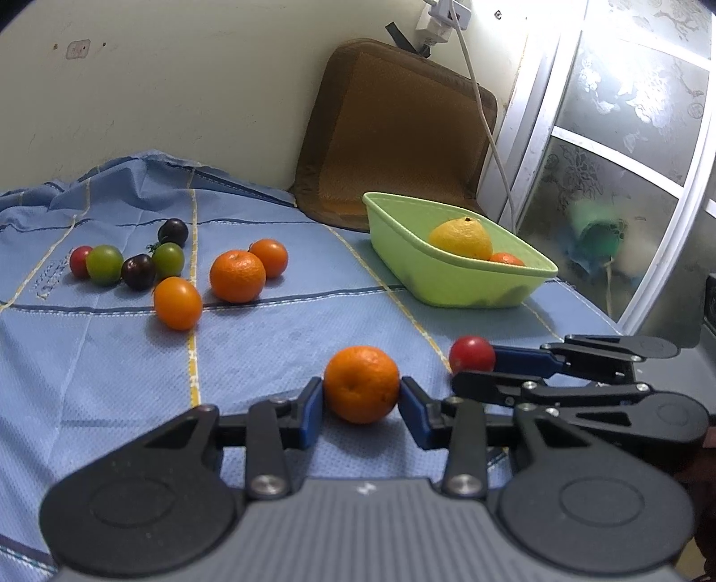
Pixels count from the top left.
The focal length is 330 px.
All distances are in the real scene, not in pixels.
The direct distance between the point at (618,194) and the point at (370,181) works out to 47 cm.
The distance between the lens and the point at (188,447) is 7 cm.
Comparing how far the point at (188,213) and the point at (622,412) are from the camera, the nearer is the point at (622,412).
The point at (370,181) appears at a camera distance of 52 cm.
